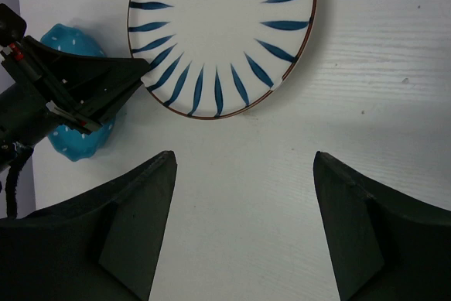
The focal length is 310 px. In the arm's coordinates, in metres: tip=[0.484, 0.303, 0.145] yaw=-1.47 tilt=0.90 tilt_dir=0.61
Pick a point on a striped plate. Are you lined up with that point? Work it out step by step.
Striped plate: pixel (223, 5)
Going straight down, the gripper lands at: (327, 125)
Error right in the picture ≈ -0.101 m
Error up in the picture ≈ 0.112 m
Picture right, in the arm's axes = (cos(yaw), sin(yaw)) = (cos(-1.47), sin(-1.47)) = (0.101, -0.995)
Picture up, in the arm's axes = (-sin(yaw), cos(yaw)) = (0.995, 0.101)
Move = error right × picture right + error up × picture up = -0.101 × (0.101, -0.995) + 0.112 × (0.995, 0.101) = (0.101, 0.112) m
Goal = tip + move = (0.484, 0.303) + (0.101, 0.112) = (0.585, 0.415) m
Distance to move = √(0.101² + 0.112²) = 0.151 m
Lined up (within 0.02 m)? 0.151 ≥ 0.02, so no
